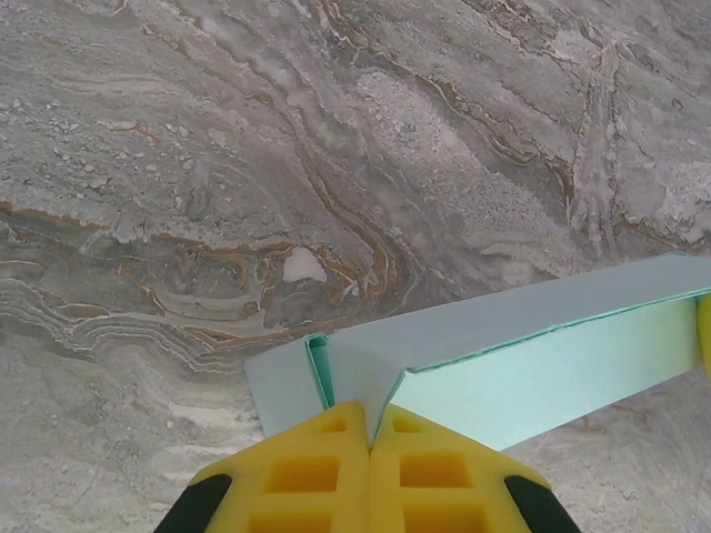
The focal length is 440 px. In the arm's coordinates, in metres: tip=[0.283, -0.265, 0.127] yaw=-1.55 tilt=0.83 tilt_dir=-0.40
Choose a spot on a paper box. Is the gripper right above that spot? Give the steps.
Paper box: pixel (534, 385)
Spot straight below the gripper: (279, 415)
Gap right in the image ≈ 0.075 m
Gap up in the image ≈ 0.011 m
Image right, in the arm's axes = (cos(yaw), sin(yaw)) = (cos(-1.55), sin(-1.55)) = (0.021, -1.000)
Image up, in the arm's axes = (-sin(yaw), cos(yaw)) = (1.000, 0.021)
Move = gap right × image right + gap up × image up = 0.075 × (0.021, -1.000) + 0.011 × (1.000, 0.021) = (0.013, -0.075) m
Goal = tip + move = (0.283, -0.265) + (0.013, -0.075) = (0.296, -0.340) m
Length of the move = √(0.013² + (-0.075)²) = 0.076 m
Lined up (within 0.02 m)? 0.076 ≥ 0.02, so no
